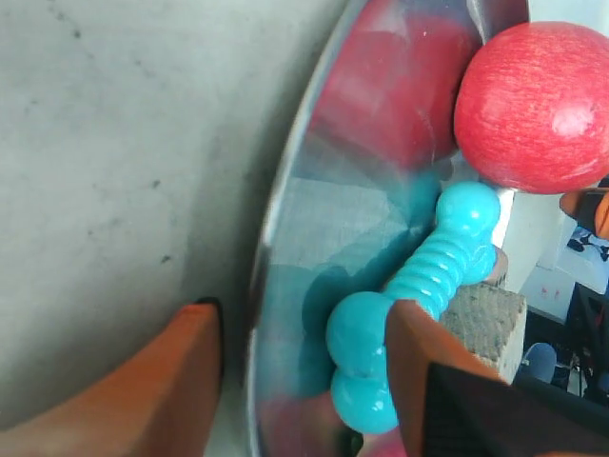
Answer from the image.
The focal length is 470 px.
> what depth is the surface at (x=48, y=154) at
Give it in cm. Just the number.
7.9
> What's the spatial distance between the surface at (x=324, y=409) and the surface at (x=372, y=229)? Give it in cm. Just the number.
6.5
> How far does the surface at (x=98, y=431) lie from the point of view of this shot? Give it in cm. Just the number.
6.2
